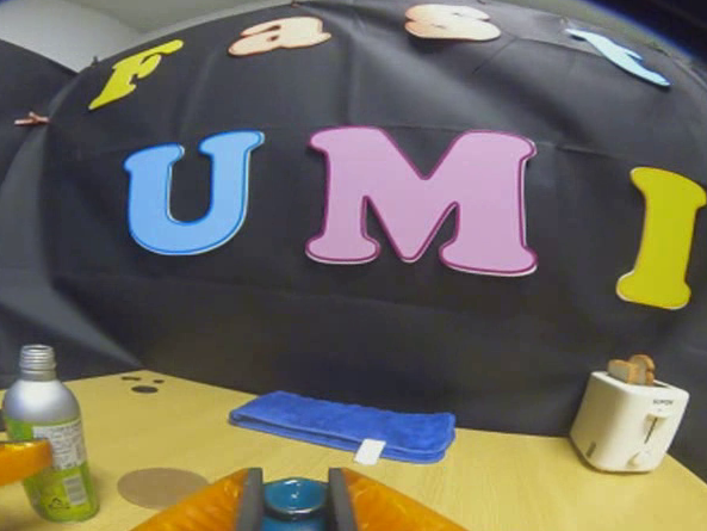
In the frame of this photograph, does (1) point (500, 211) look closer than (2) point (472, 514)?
No

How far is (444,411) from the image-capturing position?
0.555 m

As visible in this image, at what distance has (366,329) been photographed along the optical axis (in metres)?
0.581

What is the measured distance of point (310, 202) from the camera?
58.9 centimetres

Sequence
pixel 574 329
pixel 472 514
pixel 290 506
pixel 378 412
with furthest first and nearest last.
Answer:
pixel 378 412 > pixel 574 329 > pixel 472 514 > pixel 290 506

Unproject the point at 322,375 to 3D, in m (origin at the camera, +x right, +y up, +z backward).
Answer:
(-0.053, -0.217, -0.607)

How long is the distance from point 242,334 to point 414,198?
1.346ft

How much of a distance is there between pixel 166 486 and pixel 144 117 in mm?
794

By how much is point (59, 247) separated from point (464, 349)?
3.167ft

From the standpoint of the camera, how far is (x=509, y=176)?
503 mm

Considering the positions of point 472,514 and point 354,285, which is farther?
point 354,285

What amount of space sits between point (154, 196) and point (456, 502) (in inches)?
30.39

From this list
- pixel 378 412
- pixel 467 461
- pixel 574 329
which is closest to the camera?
pixel 467 461

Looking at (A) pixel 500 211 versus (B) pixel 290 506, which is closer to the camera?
(B) pixel 290 506

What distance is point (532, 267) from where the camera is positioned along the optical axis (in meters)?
0.503

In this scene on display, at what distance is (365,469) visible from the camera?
1.266 ft

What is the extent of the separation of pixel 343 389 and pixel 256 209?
1.278 feet

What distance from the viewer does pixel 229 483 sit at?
10.5 cm

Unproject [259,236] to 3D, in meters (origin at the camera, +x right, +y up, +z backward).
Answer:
(-0.160, 0.060, -0.615)

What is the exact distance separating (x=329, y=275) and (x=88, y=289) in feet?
1.982

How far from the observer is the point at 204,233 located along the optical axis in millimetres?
634

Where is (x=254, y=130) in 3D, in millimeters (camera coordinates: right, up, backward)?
(-163, 296, -605)

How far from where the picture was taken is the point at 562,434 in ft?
1.596
